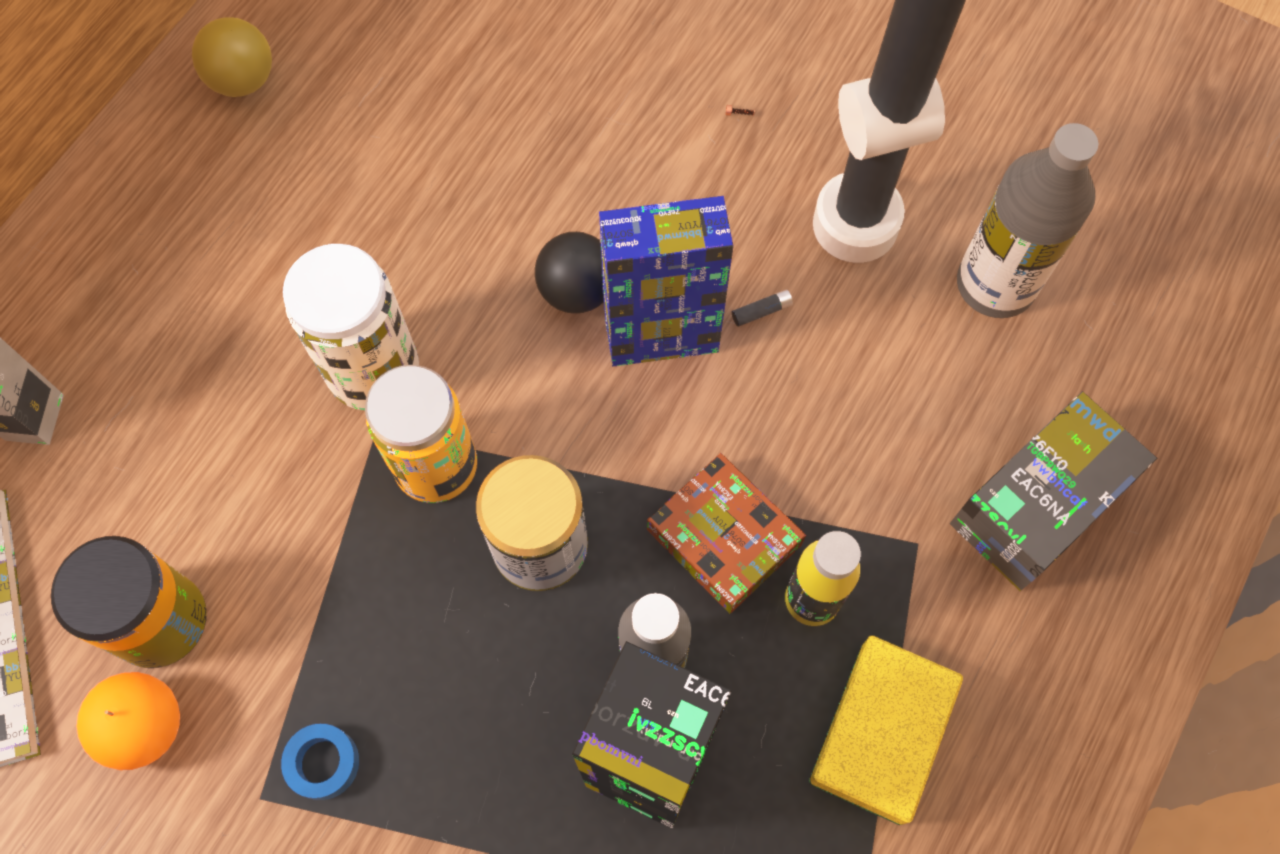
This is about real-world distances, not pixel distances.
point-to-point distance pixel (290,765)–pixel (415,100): 582 millimeters
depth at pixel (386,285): 931 millimeters
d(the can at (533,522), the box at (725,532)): 161 millimeters
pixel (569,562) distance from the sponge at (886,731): 257 millimeters
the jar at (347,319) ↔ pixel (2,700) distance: 381 millimeters
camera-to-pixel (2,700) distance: 938 millimeters
